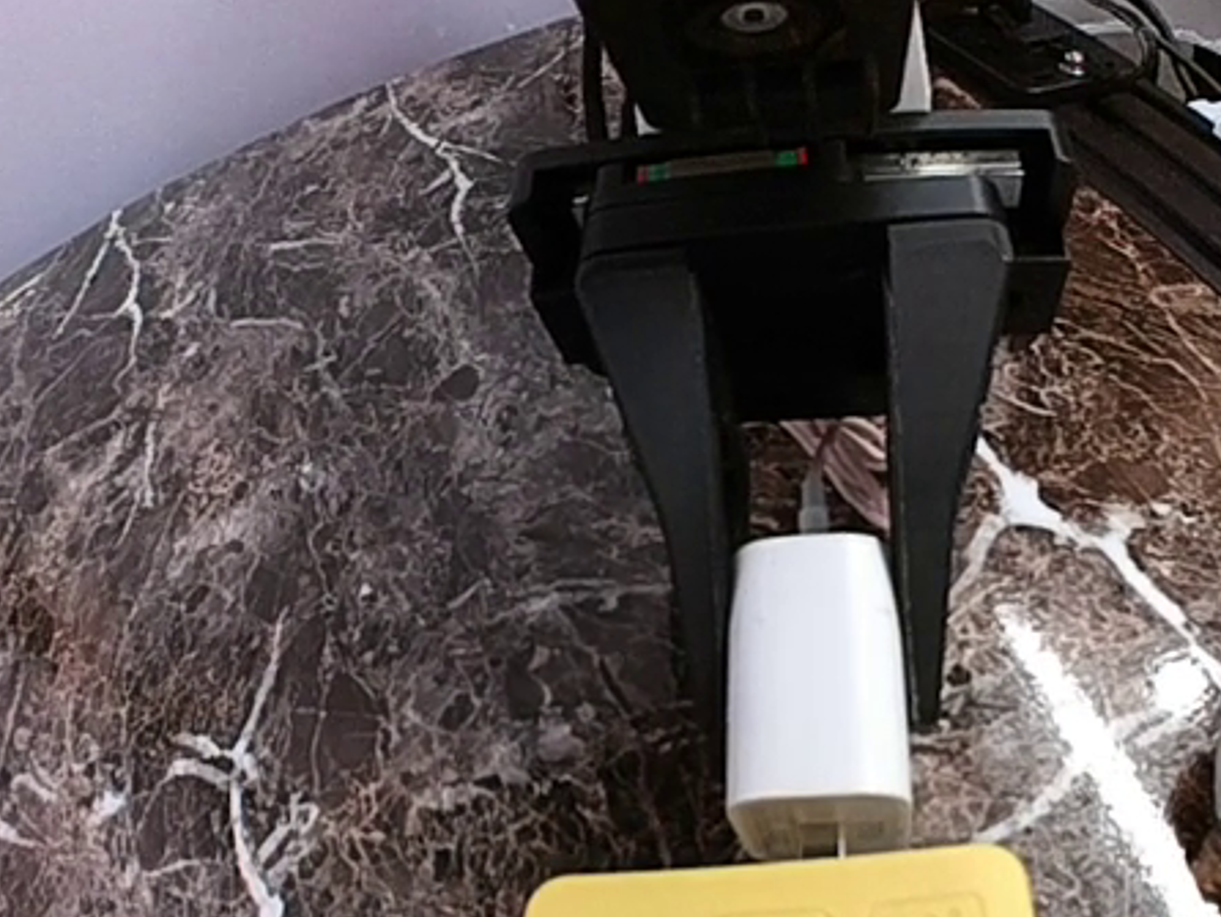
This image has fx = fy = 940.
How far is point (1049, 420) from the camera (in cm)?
25.3
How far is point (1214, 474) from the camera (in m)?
0.236
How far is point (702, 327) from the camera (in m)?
0.143
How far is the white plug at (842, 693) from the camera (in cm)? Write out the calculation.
Real size ≈ 2.5 cm
Endpoints: (730, 700), (905, 690)
Size in pixels = √((905 − 730)² + (700 − 690)²) = 175 px
Depth = focal length × real size / size in pixels = 940 × 2.5 / 175 = 13.4 cm
